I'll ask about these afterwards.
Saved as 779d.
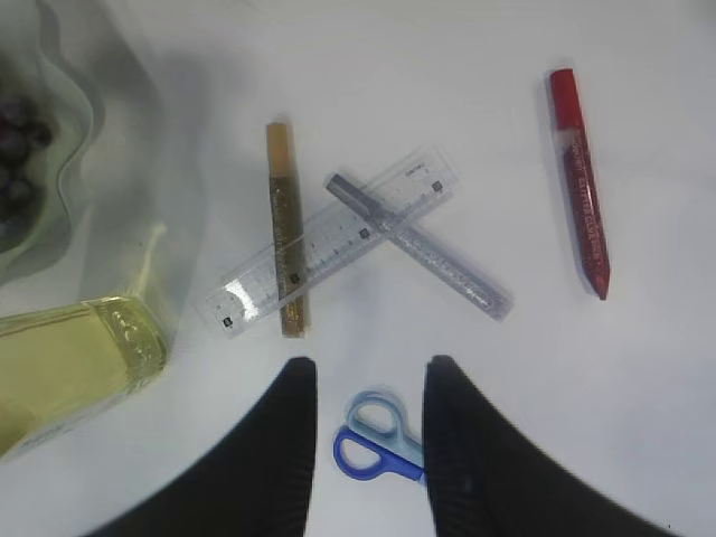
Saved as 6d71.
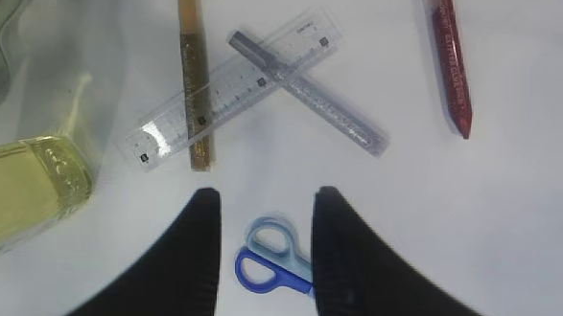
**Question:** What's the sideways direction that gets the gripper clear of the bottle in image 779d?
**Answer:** right

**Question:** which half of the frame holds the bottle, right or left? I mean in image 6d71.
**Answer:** left

